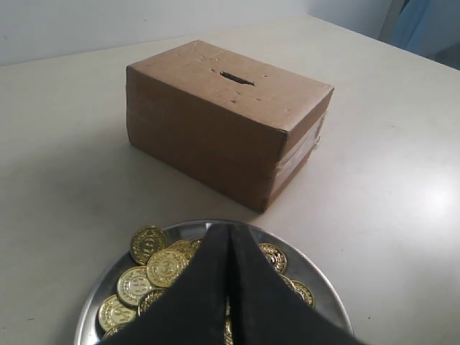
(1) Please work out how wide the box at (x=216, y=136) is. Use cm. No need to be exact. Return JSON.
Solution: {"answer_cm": 23}
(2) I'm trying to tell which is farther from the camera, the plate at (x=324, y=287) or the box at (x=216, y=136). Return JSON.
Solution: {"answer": "box"}
